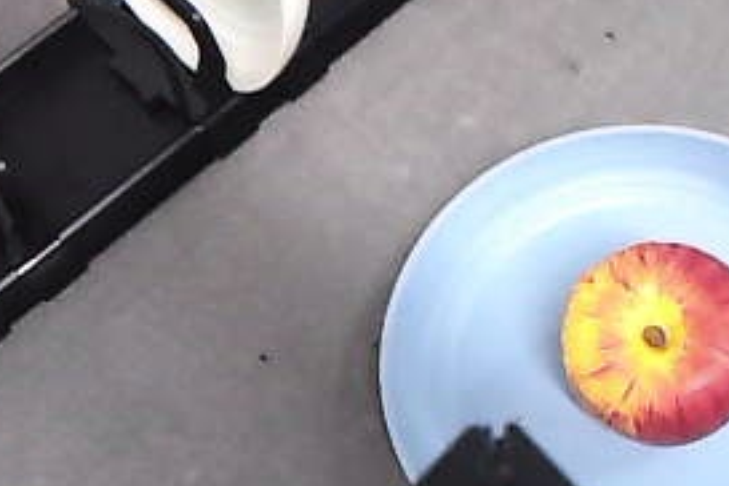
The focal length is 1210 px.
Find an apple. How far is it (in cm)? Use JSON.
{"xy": [660, 340], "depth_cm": 46.0}
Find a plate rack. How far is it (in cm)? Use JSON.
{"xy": [46, 140], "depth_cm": 57.0}
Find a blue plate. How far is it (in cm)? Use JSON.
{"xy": [473, 351], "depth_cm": 49.2}
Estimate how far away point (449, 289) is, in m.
0.500
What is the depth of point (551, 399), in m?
0.480
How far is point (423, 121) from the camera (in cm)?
55.5
